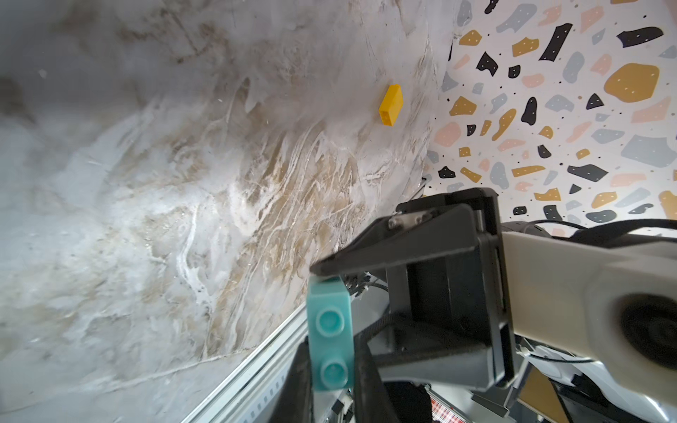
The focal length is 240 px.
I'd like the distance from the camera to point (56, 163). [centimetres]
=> 10.7 cm
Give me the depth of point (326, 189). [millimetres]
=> 288 mm
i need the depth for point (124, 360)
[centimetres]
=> 16.0 cm
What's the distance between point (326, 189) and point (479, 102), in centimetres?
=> 46.5 cm
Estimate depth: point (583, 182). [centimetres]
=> 48.6 cm
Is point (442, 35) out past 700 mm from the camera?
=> no
